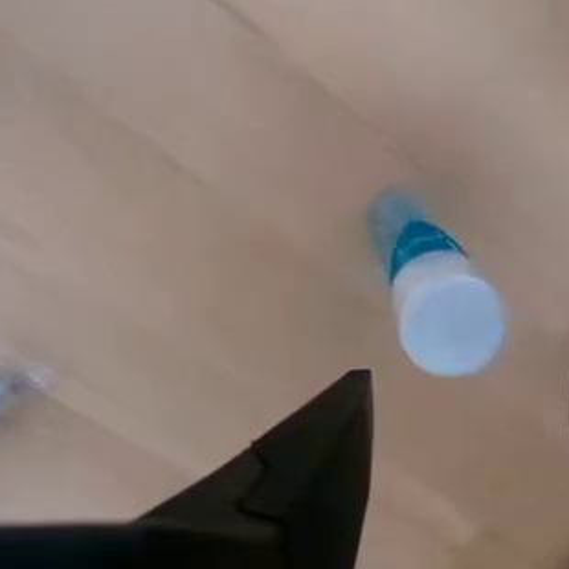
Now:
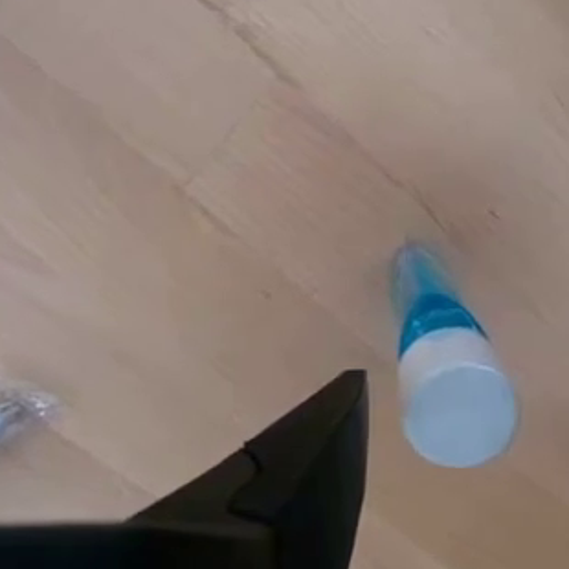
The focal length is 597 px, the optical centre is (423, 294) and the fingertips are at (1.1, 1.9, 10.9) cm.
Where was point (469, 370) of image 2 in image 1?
[457, 283]
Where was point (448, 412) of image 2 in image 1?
[441, 323]
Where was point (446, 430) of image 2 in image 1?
[440, 339]
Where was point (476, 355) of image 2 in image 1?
[461, 270]
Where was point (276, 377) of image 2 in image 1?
[270, 331]
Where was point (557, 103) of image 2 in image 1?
[518, 43]
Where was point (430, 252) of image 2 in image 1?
[409, 196]
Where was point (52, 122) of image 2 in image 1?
[31, 97]
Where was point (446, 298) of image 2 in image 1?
[428, 225]
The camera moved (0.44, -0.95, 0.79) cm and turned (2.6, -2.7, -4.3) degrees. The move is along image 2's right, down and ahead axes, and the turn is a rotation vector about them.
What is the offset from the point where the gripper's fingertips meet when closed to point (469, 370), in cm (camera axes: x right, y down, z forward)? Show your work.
Match in image 1: (457, 283)
Lens distortion: small
Without the rotation = (457, 283) rotated by (-2.6, 2.7, 4.3) degrees = (485, 314)
Shift in y = 314 − 370 = -56 px
Pixels from centre = 314 − 294 = 20 px
Depth = (focal length × move down − pixels from centre × move ahead) / shift = (597 × (-0.95) − 20 × 0.79) / (-56) = (-567.15 − 15.8) / (-56) = -582.95 / (-56) = 10.4 cm
Right of the camera = (x − centre x) × depth / focal length = (469 − 423) × 10.4 / 597 = 0.8 cm
Down from the camera = (y − centre y) × depth / focal length = (370 − 294) × 10.4 / 597 = 1.3 cm
From the fingertips = (right, down, depth) − fingertips = (0.8, 1.3, 10.4) − (1.1, 1.9, 10.9) = (-0.3, -0.6, -0.5) cm
Would closing now pinch that exact spot? yes
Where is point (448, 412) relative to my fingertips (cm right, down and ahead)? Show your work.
Match in image 1: (441, 323)
Lens distortion: small
Without the rotation = (441, 323) rotated by (-2.6, 2.7, 4.3) degrees = (466, 353)
Shift in y = 353 − 412 = -59 px
Pixels from centre = 353 − 294 = 59 px
Depth = (focal length × move down − pixels from centre × move ahead) / shift = (597 × (-0.95) − 59 × 0.79) / (-59) = (-567.15 − 46.61) / (-59) = -613.76 / (-59) = 10.4 cm
Right of the camera = (x − centre x) × depth / focal length = (448 − 423) × 10.4 / 597 = 0.4 cm
Down from the camera = (y − centre y) × depth / focal length = (412 − 294) × 10.4 / 597 = 2.1 cm
From the fingertips = (right, down, depth) − fingertips = (0.4, 2.1, 10.4) − (1.1, 1.9, 10.9) = (-0.7, 0.2, -0.5) cm
Would closing now pinch that exact spot? yes
